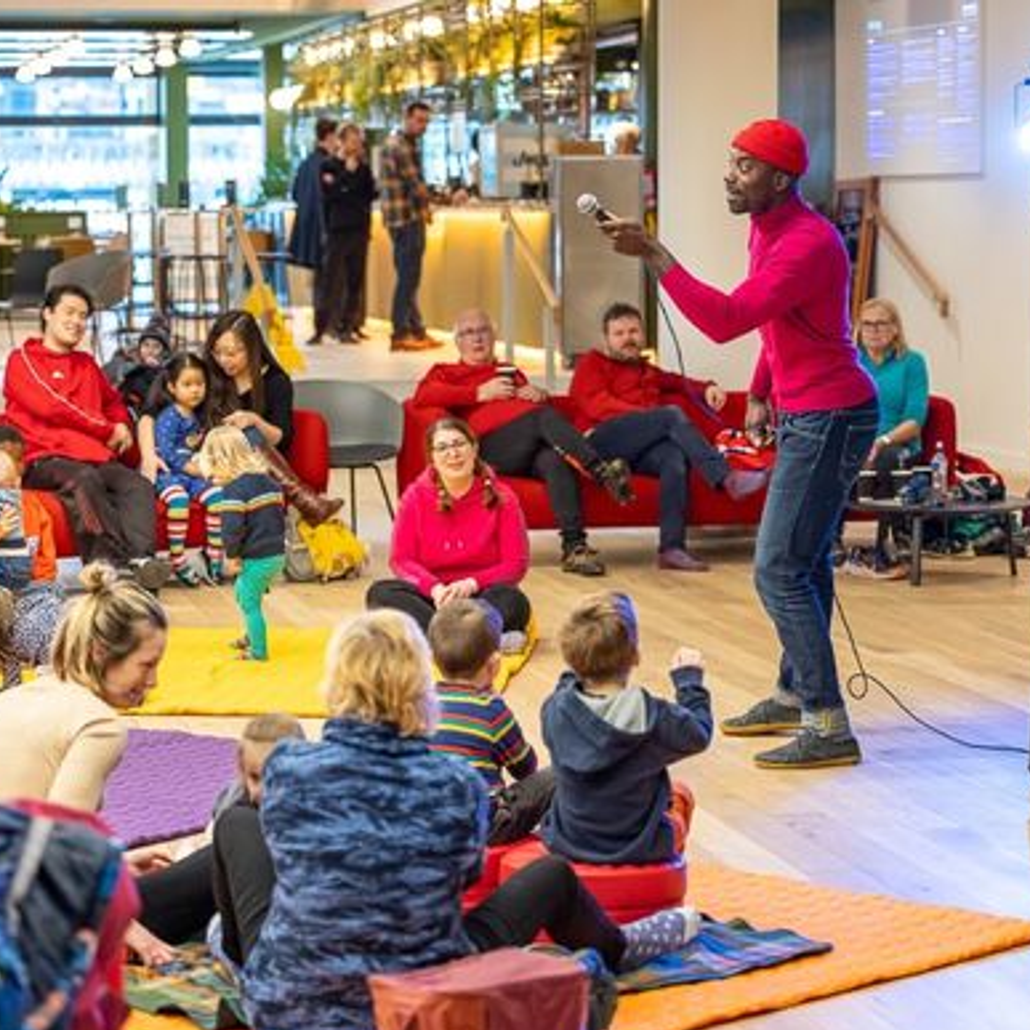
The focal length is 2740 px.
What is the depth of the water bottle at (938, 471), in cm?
1042.2
